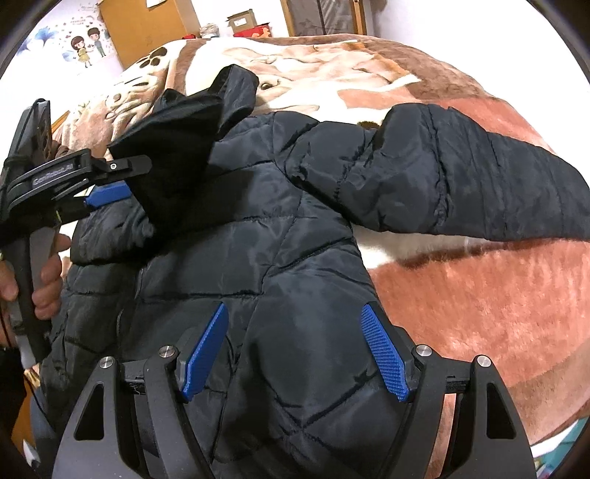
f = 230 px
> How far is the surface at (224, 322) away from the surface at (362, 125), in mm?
325
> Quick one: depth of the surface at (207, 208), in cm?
23.9
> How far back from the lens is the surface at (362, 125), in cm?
29.8
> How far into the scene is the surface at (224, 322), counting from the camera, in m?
0.109
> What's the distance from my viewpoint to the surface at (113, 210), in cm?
26.1
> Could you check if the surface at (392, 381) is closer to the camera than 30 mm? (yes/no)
no
